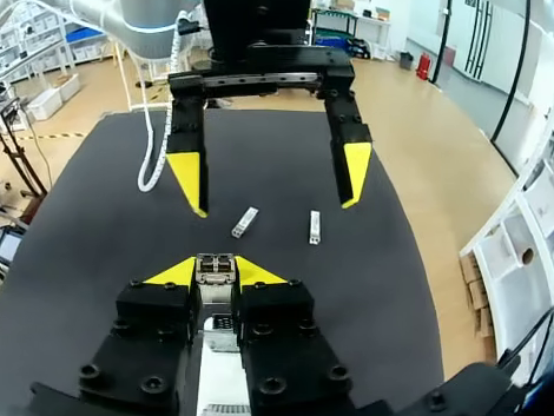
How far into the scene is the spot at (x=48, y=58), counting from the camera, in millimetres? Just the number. 2547
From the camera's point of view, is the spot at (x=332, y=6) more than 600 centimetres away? No.
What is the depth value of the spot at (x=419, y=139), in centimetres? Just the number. 203
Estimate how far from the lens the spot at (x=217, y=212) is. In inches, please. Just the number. 15
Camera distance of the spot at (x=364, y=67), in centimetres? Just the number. 321
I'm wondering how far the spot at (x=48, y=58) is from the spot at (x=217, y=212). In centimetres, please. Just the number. 544
